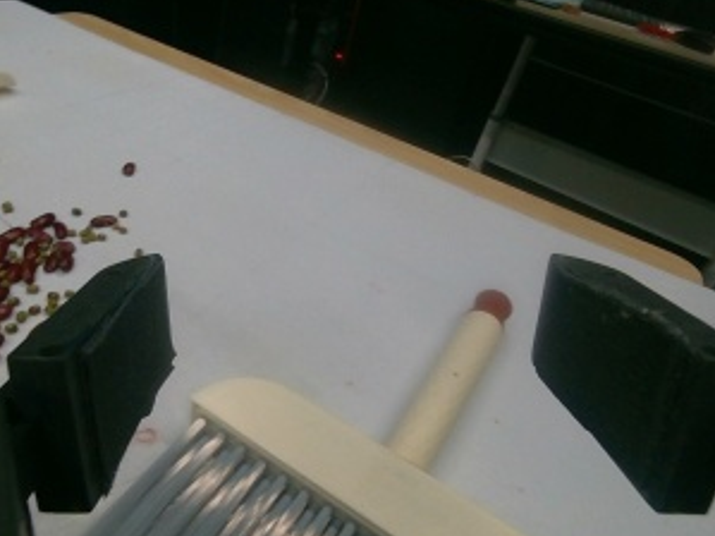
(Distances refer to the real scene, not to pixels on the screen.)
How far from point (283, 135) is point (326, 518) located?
1.179 ft

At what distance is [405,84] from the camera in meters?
1.85

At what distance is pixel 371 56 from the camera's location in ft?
6.20

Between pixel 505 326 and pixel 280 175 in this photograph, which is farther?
pixel 280 175

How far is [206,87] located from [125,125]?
13.0cm

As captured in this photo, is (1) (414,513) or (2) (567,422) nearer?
(1) (414,513)

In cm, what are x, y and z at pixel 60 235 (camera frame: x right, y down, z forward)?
(-16.9, -1.8, 28.2)

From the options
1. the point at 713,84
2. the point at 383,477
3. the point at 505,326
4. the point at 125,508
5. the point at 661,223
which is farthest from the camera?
the point at 661,223

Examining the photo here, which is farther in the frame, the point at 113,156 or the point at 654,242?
the point at 654,242

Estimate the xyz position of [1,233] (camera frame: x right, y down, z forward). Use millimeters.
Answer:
(-199, -19, 273)

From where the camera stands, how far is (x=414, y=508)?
18.5cm

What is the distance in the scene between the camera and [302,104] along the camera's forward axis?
593 millimetres

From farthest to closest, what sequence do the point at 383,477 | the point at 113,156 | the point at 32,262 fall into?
the point at 113,156 → the point at 32,262 → the point at 383,477

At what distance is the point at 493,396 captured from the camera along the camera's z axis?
0.28 m

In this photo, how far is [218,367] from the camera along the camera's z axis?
0.791 ft

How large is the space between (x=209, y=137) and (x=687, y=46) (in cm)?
110.9

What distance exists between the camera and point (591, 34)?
104.0 cm

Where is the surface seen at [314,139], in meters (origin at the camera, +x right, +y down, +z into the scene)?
(-0.040, -0.117, 0.476)

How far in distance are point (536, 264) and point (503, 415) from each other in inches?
6.38

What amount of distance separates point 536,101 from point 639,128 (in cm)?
28.8

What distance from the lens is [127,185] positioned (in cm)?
34.2

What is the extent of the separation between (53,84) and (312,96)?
5.084ft

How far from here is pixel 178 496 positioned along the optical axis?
0.579 feet
